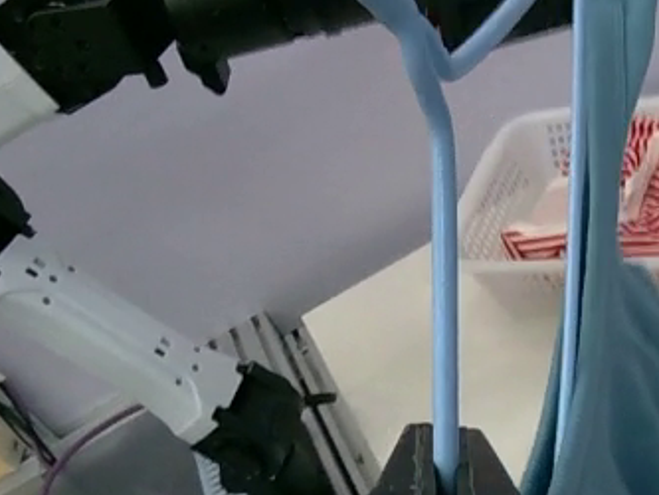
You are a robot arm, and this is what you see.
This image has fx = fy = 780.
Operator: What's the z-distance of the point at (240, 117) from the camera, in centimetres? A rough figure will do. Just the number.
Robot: 87
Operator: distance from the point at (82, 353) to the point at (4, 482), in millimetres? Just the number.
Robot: 460
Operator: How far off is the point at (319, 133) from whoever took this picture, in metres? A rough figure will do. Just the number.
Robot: 0.90
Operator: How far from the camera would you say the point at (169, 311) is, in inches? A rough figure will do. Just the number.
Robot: 37
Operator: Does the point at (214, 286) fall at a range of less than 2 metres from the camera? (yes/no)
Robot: yes
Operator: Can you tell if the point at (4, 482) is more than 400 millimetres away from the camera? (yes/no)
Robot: yes
